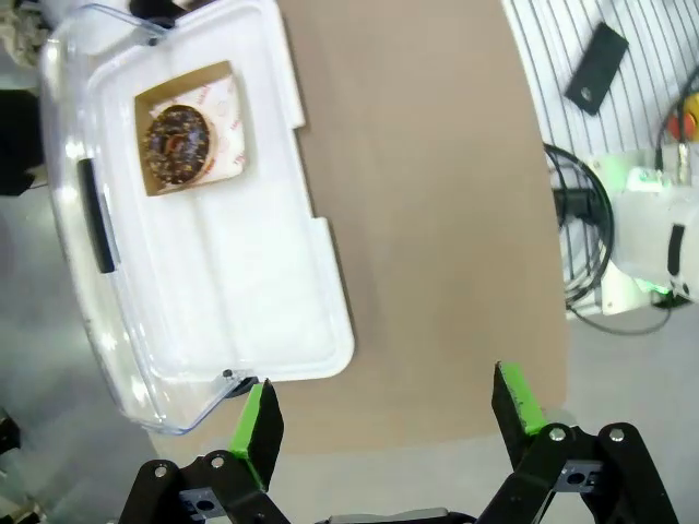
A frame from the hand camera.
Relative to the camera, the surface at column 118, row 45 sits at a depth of 16in.
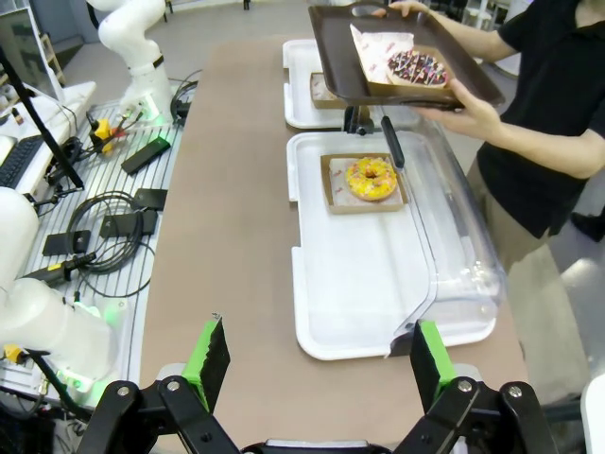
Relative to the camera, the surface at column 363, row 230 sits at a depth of 23in.
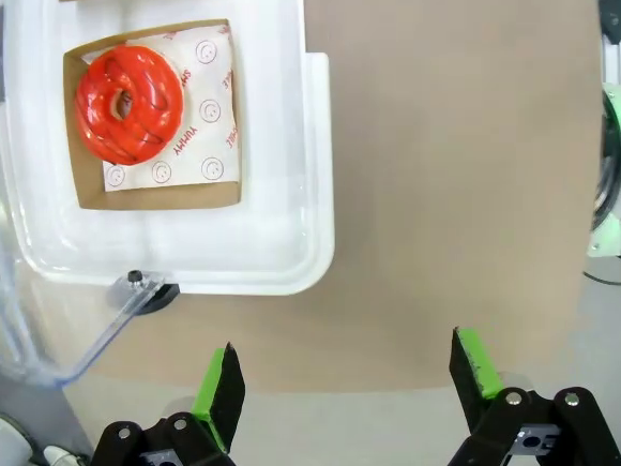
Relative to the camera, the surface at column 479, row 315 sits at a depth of 13in.
